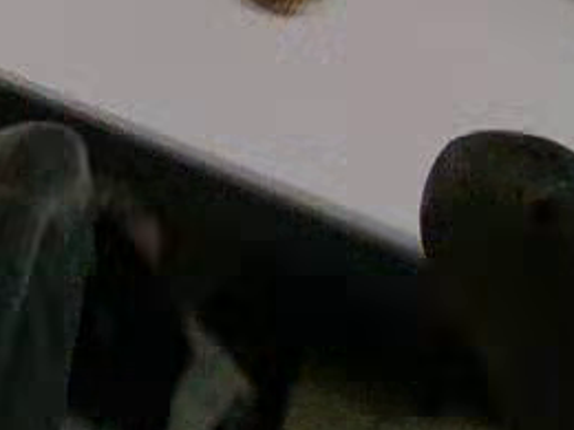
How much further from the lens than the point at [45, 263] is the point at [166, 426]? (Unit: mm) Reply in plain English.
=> The distance from the camera to the point at [166, 426] exceeds that to the point at [45, 263] by 626 mm.
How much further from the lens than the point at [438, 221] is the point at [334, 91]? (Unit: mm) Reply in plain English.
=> The distance from the camera to the point at [334, 91] exceeds that to the point at [438, 221] by 112 mm.
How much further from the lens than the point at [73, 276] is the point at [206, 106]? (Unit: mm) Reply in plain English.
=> The distance from the camera to the point at [206, 106] exceeds that to the point at [73, 276] by 111 mm.
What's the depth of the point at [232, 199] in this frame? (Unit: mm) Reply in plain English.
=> The picture puts the point at [232, 199] at a depth of 188 mm.
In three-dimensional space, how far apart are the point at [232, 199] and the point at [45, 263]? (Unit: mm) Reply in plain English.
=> Measured point to point, the point at [232, 199] and the point at [45, 263] are 114 mm apart.
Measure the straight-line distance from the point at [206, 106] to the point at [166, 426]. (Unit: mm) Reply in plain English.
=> The distance from the point at [206, 106] to the point at [166, 426] is 539 mm.
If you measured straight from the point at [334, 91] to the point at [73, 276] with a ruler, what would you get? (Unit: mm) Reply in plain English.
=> The point at [73, 276] lies at a distance from the point at [334, 91] of about 136 mm.
